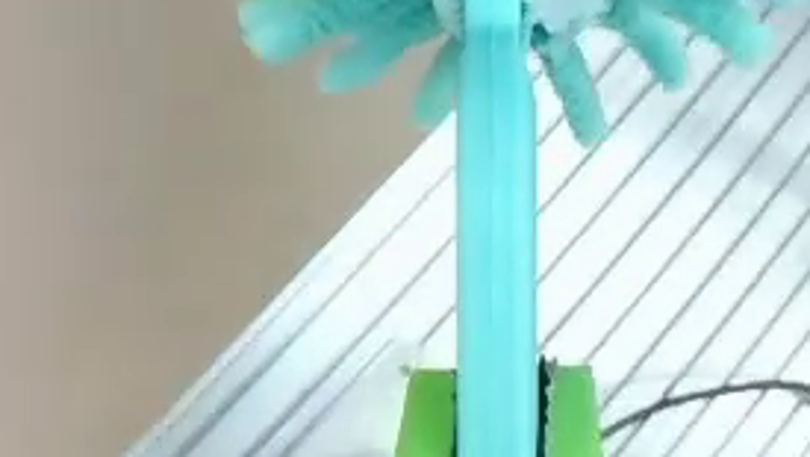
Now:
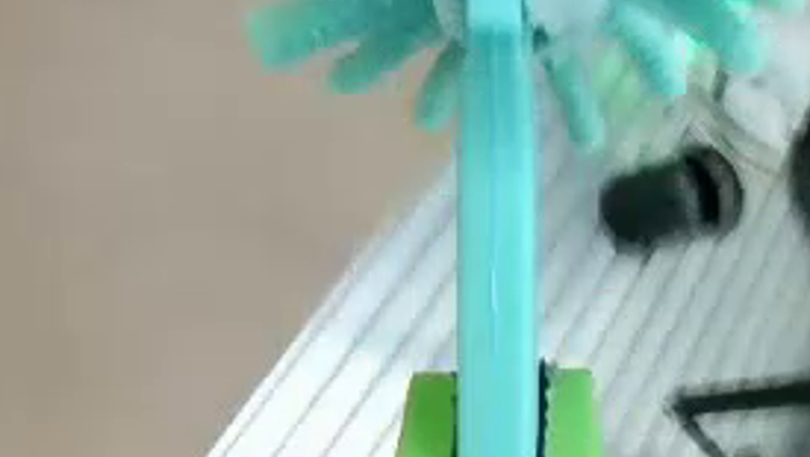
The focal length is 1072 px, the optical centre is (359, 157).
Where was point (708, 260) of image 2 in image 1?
out of view
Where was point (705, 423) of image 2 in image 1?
out of view
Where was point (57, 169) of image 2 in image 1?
out of view
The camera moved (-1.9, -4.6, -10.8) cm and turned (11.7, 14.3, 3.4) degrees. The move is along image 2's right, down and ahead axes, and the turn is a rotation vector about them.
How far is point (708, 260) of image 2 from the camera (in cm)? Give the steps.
In image 1: out of view, so can't triangulate
Depth: about 97.7 cm
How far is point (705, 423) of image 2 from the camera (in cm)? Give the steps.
In image 1: out of view, so can't triangulate
Depth: about 92.9 cm
